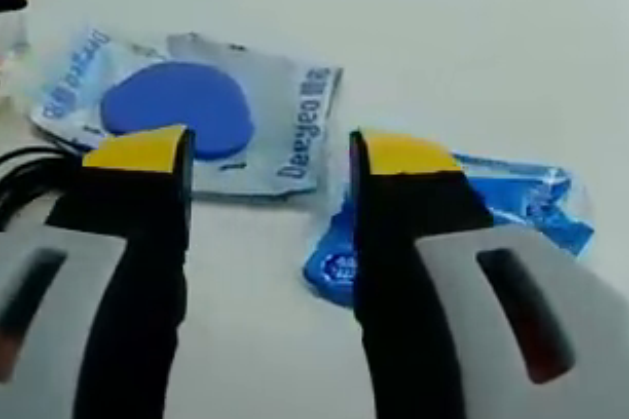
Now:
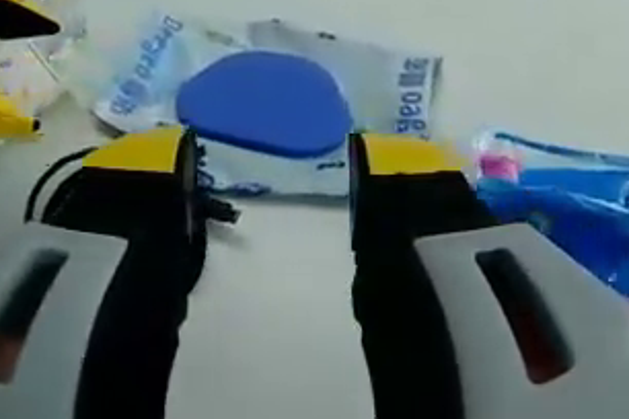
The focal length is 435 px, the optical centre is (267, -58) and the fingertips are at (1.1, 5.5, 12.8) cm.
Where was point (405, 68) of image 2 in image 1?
[308, 78]
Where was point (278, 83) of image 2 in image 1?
[191, 91]
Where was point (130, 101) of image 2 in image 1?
[60, 107]
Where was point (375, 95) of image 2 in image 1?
[277, 103]
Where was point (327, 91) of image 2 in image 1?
[235, 99]
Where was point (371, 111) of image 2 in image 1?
[272, 118]
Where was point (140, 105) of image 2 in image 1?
[68, 111]
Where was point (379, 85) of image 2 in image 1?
[282, 93]
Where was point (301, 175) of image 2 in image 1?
[205, 175]
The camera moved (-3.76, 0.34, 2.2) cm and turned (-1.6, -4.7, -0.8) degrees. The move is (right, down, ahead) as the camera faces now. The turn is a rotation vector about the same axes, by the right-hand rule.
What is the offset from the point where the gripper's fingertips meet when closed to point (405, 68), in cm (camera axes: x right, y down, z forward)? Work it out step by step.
In image 1: (308, 78)
Lens distortion: too large to triangulate
Estimated depth ≈ 25.5 cm
Right of the camera ≈ 8.7 cm
Down from the camera ≈ 7.9 cm
From the fingertips = (right, down, depth) − fingertips = (8.7, 7.9, 25.5) − (1.1, 5.5, 12.8) = (7.6, 2.4, 12.7) cm
If I closed now, would that point be between the fingertips? no
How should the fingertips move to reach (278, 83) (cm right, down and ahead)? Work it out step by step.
In image 1: (191, 91)
Lens distortion: too large to triangulate
Estimated depth ≈ 26.8 cm
Right of the camera ≈ 0.7 cm
Down from the camera ≈ 9.0 cm
From the fingertips = (right, down, depth) − fingertips = (0.7, 9.0, 26.8) − (1.1, 5.5, 12.8) = (-0.4, 3.5, 14.0) cm
If I closed now, would that point be between the fingertips? no
